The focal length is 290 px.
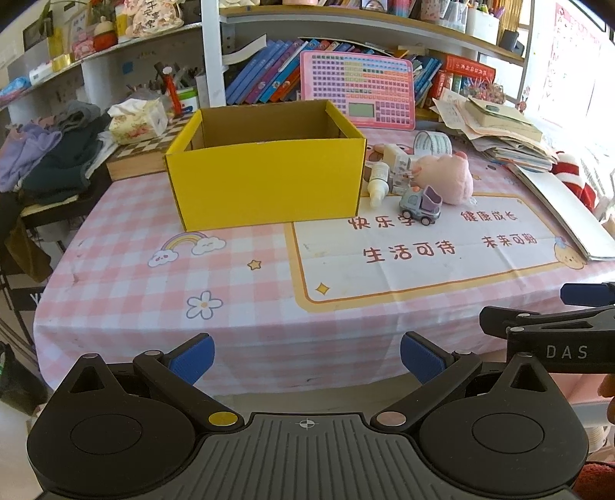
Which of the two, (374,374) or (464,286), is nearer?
(464,286)

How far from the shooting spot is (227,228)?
0.378 m

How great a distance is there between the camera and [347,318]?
0.284 m

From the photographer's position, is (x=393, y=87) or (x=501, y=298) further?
(x=393, y=87)

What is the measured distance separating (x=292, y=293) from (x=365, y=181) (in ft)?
0.890

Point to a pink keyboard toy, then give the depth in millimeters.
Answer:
(358, 90), 652 millimeters

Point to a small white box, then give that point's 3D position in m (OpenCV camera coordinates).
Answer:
[398,158], at (0.163, -0.194, 0.480)

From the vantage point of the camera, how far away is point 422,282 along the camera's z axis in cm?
31.9

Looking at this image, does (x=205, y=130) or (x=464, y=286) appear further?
(x=205, y=130)

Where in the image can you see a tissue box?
[138,123]

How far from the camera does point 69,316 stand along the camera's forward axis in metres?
0.263

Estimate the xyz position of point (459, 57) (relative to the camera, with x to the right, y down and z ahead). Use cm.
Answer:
(48.9, -67.5, 65.5)

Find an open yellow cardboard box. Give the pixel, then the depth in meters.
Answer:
[265,181], 0.336 meters

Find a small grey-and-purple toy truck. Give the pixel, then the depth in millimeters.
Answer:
(421, 206), 386 millimeters

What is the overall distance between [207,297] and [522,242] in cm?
47.8

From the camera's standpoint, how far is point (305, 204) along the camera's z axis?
1.219 ft

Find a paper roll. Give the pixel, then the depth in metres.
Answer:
(432, 142), 0.463 metres

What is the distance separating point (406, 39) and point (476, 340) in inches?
37.22

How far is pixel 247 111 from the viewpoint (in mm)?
453

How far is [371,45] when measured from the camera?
62.4cm

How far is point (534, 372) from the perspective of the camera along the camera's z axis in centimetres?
6.7

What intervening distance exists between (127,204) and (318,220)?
340mm

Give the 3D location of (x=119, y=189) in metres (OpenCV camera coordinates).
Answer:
(-0.378, -0.151, 0.470)
